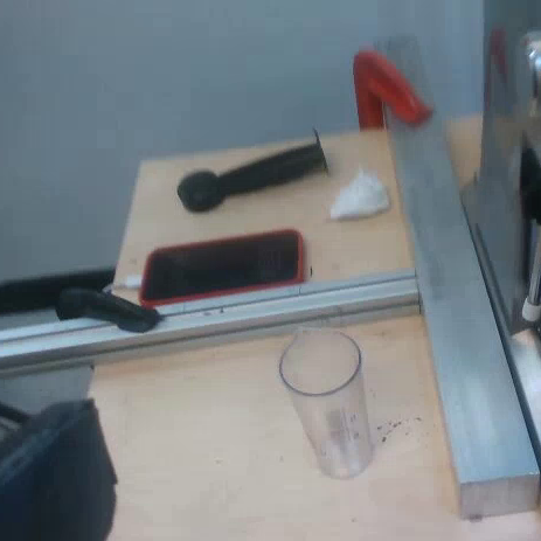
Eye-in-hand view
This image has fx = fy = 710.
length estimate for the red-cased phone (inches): 6.0
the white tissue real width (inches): 2.1
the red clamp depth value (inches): 29.2
